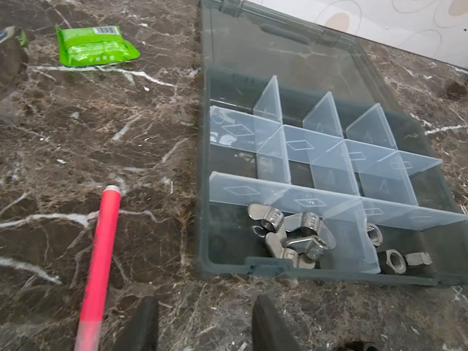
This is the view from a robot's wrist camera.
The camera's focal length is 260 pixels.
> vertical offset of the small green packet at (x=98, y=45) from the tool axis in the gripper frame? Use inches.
2.9 in up
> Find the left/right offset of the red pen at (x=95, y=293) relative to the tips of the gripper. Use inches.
3.1 in left
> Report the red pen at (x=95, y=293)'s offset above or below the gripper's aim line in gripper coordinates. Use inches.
2.9 in down
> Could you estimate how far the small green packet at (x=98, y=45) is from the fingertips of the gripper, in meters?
0.282 m
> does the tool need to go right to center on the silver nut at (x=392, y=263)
Yes
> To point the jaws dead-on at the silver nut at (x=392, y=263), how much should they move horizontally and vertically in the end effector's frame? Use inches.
8.2 in right / 5.0 in down
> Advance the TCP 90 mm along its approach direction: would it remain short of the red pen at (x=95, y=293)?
No
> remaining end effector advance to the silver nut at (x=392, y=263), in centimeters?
14.3 cm
